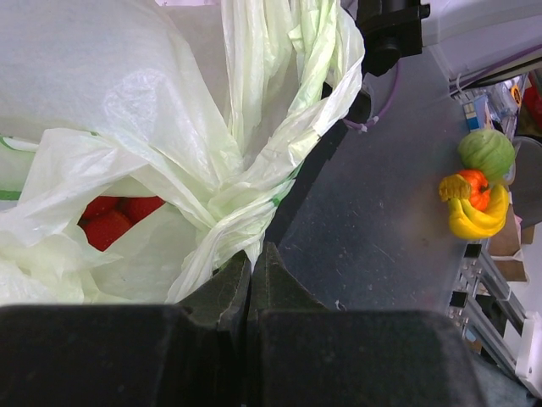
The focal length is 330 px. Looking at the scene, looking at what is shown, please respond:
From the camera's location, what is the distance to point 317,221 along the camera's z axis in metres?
0.433

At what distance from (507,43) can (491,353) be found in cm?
60.2

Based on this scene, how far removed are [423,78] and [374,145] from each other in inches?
8.41

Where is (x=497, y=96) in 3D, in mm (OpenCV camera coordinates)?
(506, -251, 740)

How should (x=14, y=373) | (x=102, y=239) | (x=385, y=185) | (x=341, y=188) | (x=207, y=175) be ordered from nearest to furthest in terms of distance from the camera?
1. (x=14, y=373)
2. (x=207, y=175)
3. (x=102, y=239)
4. (x=341, y=188)
5. (x=385, y=185)

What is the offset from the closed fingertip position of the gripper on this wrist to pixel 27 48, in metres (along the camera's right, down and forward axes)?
(-0.150, -0.119, 0.059)

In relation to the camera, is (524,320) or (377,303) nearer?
(377,303)

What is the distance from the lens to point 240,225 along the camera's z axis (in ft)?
0.368

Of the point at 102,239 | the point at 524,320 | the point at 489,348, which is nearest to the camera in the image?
the point at 102,239

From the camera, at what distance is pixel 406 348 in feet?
0.100

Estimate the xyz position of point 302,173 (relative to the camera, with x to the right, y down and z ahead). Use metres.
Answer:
(0.037, -0.043, 0.423)

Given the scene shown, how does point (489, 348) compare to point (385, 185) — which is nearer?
point (385, 185)

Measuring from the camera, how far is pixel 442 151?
633 mm

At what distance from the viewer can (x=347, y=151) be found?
477 millimetres

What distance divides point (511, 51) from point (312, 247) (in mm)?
528

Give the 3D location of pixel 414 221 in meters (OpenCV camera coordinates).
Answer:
(0.240, 0.024, 0.562)

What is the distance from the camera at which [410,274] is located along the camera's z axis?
1.791ft

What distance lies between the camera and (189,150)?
150 millimetres

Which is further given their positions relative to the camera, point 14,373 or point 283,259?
point 283,259

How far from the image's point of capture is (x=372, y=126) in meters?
0.514

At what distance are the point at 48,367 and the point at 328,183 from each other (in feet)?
1.418

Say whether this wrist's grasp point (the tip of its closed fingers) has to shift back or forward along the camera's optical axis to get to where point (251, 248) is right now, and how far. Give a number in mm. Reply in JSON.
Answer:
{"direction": "back", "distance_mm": 32}

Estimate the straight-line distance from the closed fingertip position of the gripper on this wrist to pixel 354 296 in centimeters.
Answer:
35.3

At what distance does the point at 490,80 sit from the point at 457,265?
363mm

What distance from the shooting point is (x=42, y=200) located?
152 mm

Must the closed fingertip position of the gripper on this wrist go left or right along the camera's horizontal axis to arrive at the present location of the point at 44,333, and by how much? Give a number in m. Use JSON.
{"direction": "left", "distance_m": 0.016}

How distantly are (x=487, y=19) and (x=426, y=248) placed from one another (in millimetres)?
368
